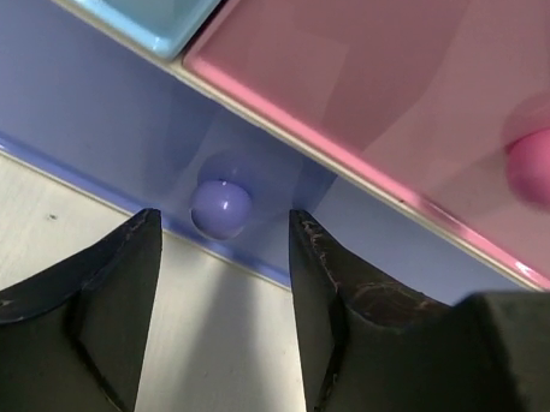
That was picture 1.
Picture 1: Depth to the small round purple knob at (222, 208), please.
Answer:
approximately 0.137m
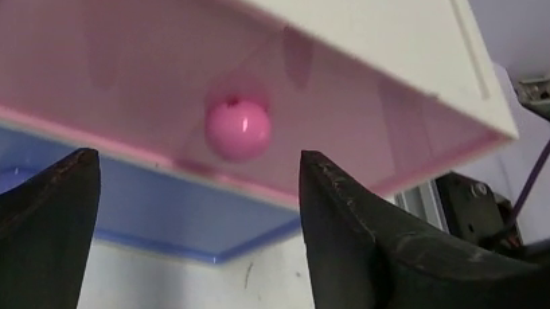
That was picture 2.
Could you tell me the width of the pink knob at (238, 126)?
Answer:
approximately 0.020m
